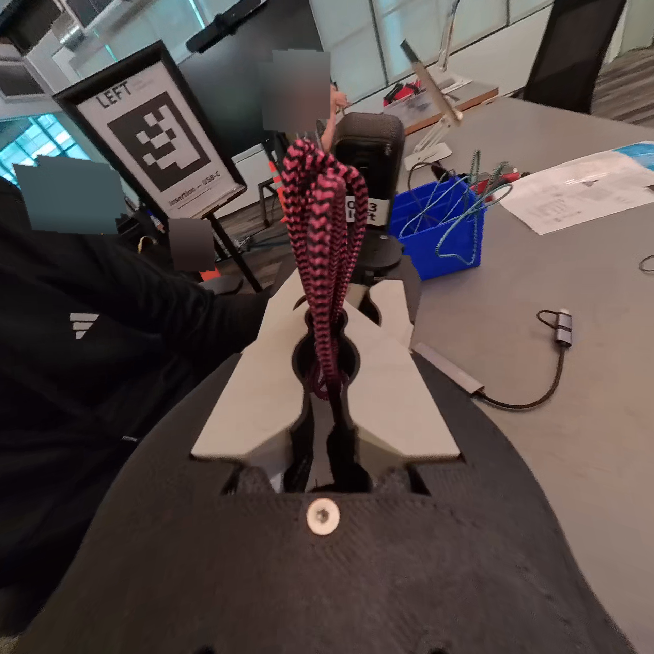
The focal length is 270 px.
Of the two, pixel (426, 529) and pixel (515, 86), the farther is pixel (515, 86).
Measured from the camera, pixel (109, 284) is 0.348 metres away.
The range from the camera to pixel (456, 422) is 0.071 metres.
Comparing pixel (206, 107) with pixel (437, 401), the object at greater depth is pixel (206, 107).
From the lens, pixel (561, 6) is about 1.164 metres away.
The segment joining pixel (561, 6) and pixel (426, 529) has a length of 2.037 metres.
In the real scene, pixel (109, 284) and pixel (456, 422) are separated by 0.423 metres, point to point.
